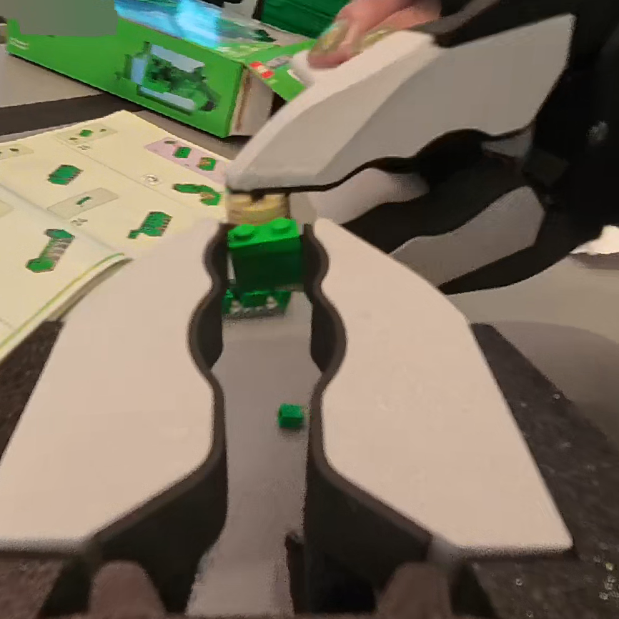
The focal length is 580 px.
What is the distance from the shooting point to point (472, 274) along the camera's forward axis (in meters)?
0.175

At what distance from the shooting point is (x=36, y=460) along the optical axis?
0.071 metres

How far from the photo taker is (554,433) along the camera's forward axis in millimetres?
81

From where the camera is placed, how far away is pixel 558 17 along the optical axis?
0.138m

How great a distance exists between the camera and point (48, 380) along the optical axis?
8.2 centimetres

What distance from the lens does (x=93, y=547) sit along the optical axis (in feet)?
0.208

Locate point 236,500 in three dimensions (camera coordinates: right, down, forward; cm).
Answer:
(-3.2, 7.7, 24.4)

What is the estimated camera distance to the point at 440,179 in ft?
0.582

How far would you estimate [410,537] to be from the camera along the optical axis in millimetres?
68

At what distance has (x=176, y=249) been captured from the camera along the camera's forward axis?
0.366 feet
